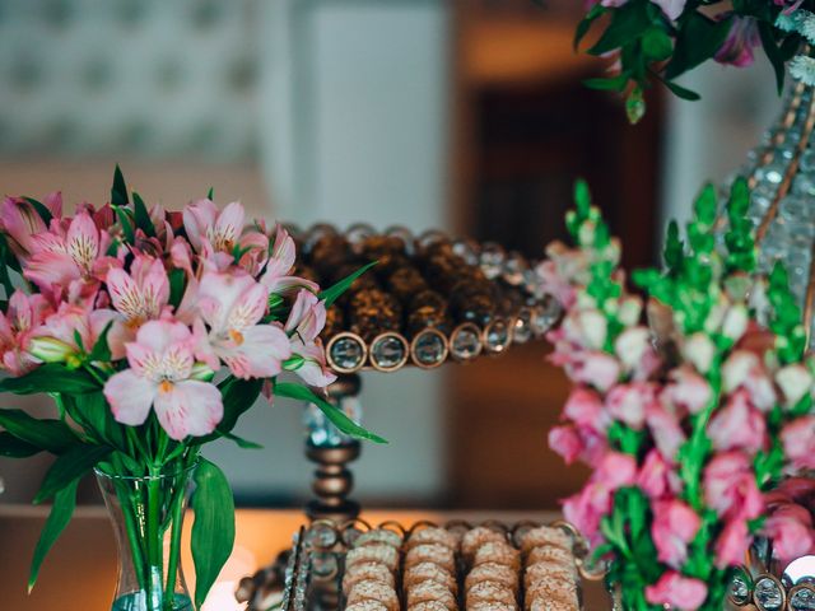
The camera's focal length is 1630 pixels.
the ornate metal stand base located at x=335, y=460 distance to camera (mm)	1080
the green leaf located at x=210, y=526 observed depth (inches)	32.9
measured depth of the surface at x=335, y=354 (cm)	96.0
